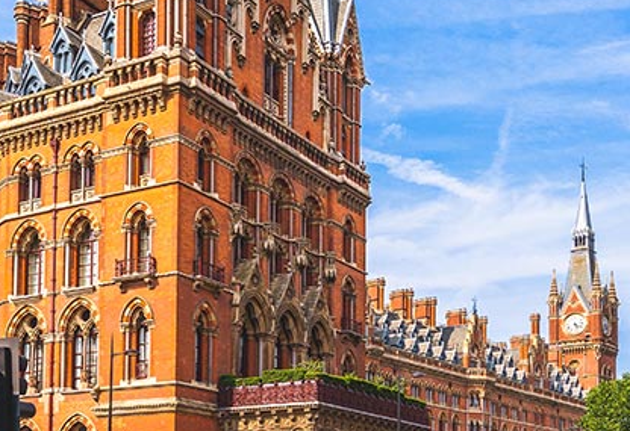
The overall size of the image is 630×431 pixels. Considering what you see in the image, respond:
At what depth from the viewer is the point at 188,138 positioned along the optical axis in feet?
187

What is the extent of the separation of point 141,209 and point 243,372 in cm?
871

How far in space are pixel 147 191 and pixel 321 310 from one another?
13.3 m

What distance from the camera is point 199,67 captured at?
190ft

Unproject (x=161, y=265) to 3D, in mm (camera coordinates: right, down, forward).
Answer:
(-5968, 1927, 56316)

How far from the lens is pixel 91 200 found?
59.5 m

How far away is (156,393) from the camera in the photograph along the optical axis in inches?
2199

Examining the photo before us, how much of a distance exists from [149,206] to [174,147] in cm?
264

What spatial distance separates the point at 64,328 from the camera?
59797mm

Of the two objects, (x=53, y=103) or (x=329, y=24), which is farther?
(x=329, y=24)

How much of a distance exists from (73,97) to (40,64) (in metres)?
5.06

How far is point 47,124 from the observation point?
201 ft

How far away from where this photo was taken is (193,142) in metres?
57.3

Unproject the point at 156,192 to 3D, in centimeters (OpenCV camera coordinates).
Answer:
(-622, -90, 5688)

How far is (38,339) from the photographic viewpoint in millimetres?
61284

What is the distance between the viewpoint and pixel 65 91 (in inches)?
2399

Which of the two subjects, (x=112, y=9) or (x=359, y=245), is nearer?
(x=112, y=9)

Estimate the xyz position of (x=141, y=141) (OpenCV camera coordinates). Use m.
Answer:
(-6.96, -2.98, 57.97)

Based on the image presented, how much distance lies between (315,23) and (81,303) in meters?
20.9

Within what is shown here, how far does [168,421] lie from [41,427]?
22.8ft

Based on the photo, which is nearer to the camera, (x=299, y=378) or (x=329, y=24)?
(x=299, y=378)
